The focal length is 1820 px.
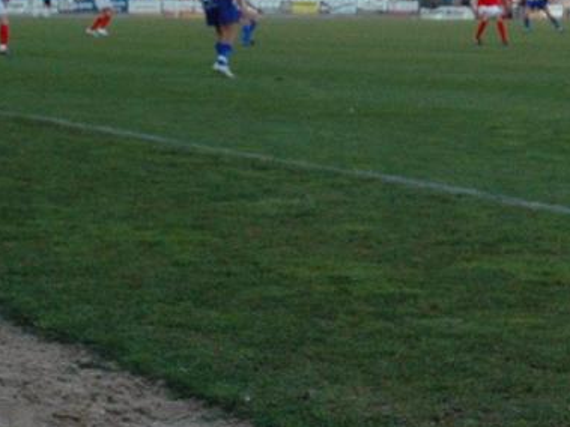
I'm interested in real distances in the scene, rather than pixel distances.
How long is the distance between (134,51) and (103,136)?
17.8 metres

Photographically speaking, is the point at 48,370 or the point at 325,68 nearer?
the point at 48,370

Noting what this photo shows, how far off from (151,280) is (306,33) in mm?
38697

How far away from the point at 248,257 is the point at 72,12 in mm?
68748

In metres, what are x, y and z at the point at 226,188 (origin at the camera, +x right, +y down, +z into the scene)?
(-0.39, -0.16, 12.05)

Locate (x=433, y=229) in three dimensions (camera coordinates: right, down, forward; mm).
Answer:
(829, 89, 10153)

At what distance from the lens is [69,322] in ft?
24.9

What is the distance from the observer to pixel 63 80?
2426cm

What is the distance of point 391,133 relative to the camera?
1613cm

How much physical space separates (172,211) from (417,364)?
454cm

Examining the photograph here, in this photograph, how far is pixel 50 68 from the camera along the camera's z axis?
2739cm

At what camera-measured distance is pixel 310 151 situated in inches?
572

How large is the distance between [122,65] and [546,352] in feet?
72.2

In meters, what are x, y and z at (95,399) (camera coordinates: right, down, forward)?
(-0.66, 0.65, 6.34)

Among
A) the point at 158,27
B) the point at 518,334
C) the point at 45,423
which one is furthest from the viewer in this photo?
the point at 158,27

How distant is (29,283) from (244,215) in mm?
2471

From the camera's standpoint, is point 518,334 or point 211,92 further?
point 211,92

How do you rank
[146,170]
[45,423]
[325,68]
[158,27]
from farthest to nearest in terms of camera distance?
[158,27] > [325,68] > [146,170] > [45,423]

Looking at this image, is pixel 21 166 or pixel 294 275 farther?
pixel 21 166

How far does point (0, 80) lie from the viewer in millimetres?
24151

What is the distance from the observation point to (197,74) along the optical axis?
2586 cm

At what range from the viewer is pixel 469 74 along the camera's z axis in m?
26.4

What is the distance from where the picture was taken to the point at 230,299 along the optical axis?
801 centimetres
